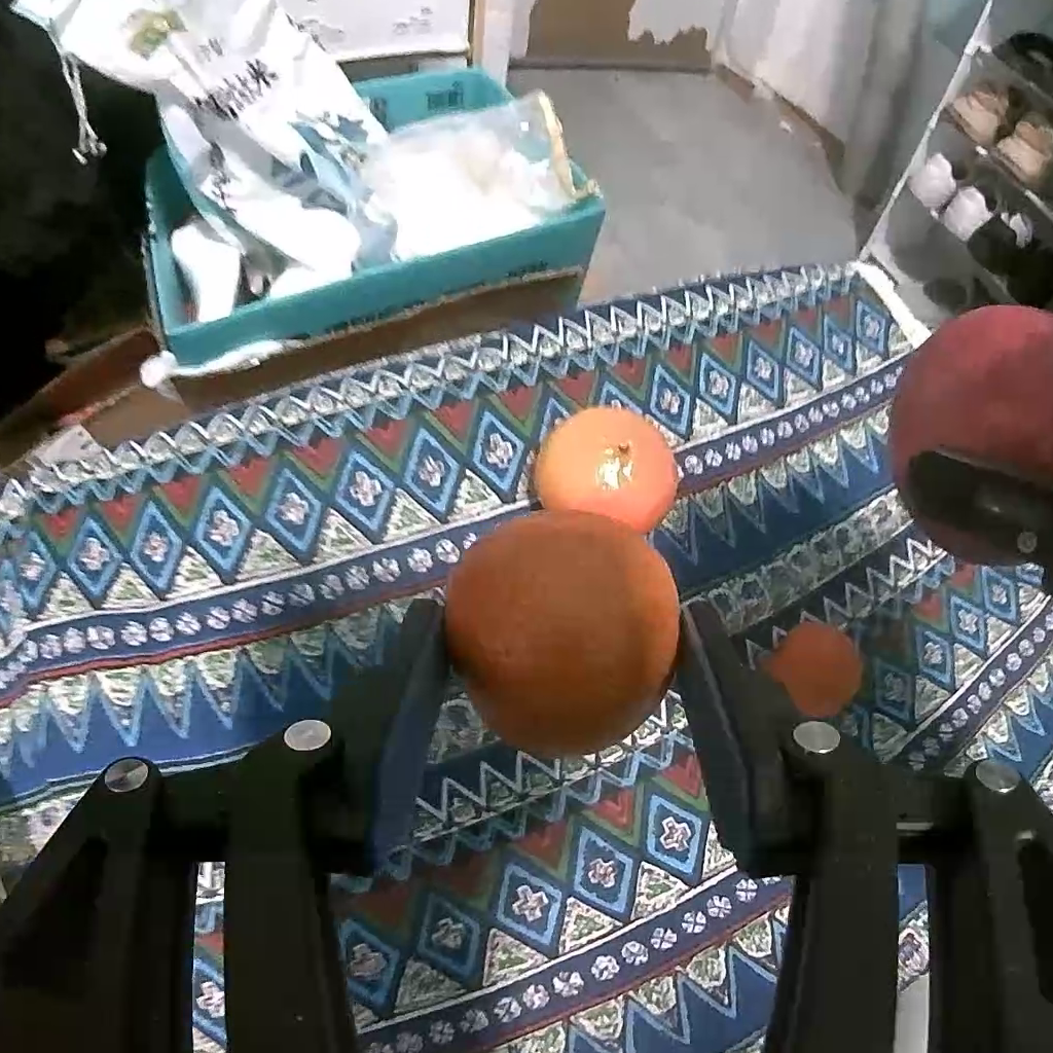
Knock the red apple @ (1015, 388) into the deep orange fruit @ (564, 611): which way does the deep orange fruit @ (564, 611) go on camera, left or right?
Left
Which direction of camera yaw, right or left, would take the patterned cloth @ (176, 596) farther from the middle of the image?
Right
Suppose the planner mirrors the frame horizontally. Which side, left or right, holds the patterned cloth @ (176, 596)?
Right
Going from the bottom of the image toward the top, which do you get to later: the deep orange fruit @ (564, 611) or the red apple @ (1015, 388)?
The red apple
If the deep orange fruit @ (564, 611) drifted to the right in the image, would it gain clearance from the red apple @ (1015, 388)?
No
